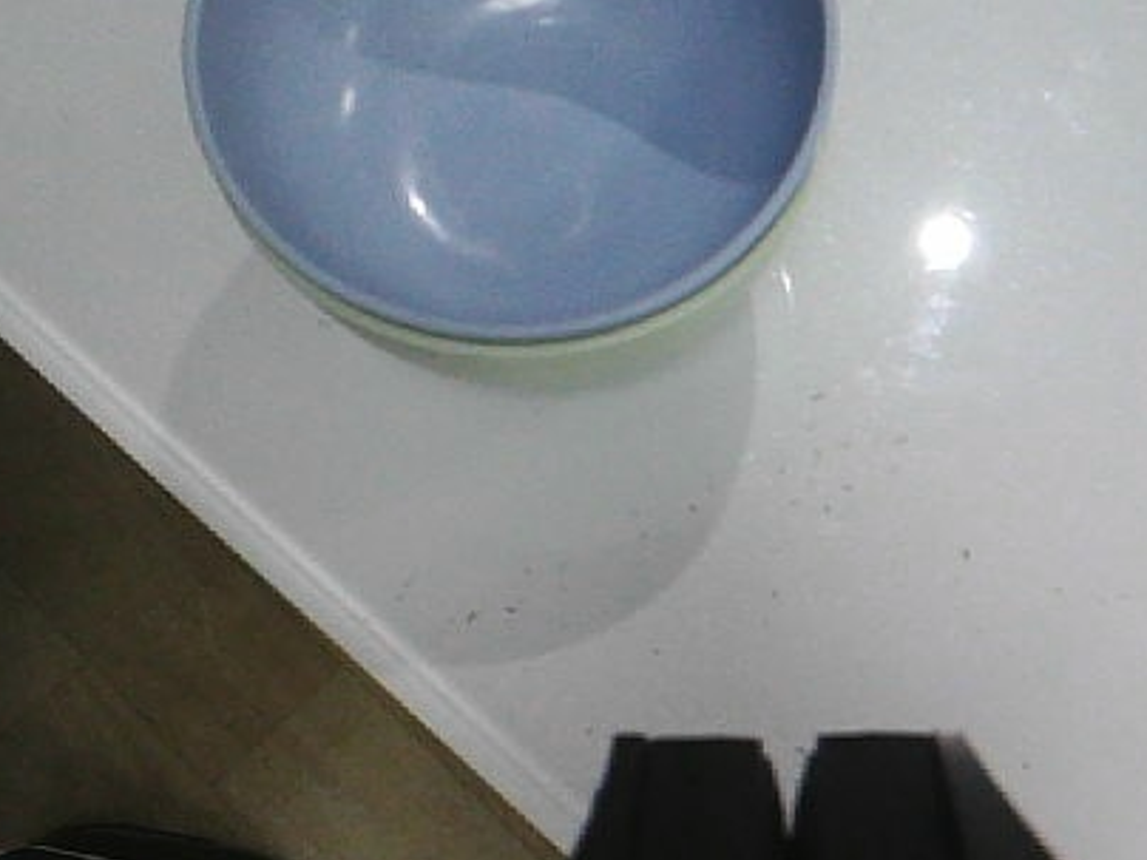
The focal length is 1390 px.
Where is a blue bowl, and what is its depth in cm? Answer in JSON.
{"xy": [509, 55], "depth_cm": 35.3}
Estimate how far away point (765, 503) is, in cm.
33.5
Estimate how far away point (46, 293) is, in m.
0.346
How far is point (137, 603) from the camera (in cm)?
104.6
